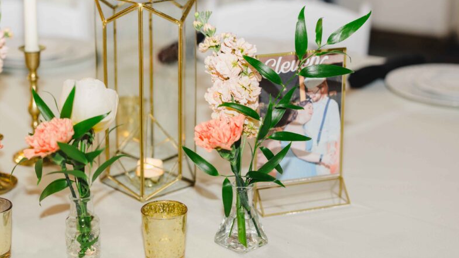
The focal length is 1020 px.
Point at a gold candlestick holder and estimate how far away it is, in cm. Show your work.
Position in the image: (32, 106)
Opposite edges: (25, 165), (39, 46)
Size in the image = sqrt((39 - 25)^2 + (165 - 46)^2) = 120 px
Real size: about 14.7 cm
Distance from the camera = focal length * real size / size in the image = 1020 * 14.7 / 120 = 125.0 cm
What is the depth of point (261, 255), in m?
1.063
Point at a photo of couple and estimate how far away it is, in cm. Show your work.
Position in the image: (308, 121)
Opposite edges: (309, 60), (310, 177)
Size in the image = sqrt((310 - 309)^2 + (177 - 60)^2) = 117 px
Real size: about 13.4 cm
Distance from the camera = focal length * real size / size in the image = 1020 * 13.4 / 117 = 116.8 cm
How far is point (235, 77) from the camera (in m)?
1.029
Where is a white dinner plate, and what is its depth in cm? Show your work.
Position in the image: (51, 53)
Opposite edges: (5, 58), (92, 50)
Size in the image = sqrt((92 - 5)^2 + (58 - 50)^2) = 87 px
Real size: about 14.8 cm
Distance from the camera = focal length * real size / size in the image = 1020 * 14.8 / 87 = 173.5 cm
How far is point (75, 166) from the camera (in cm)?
100.5
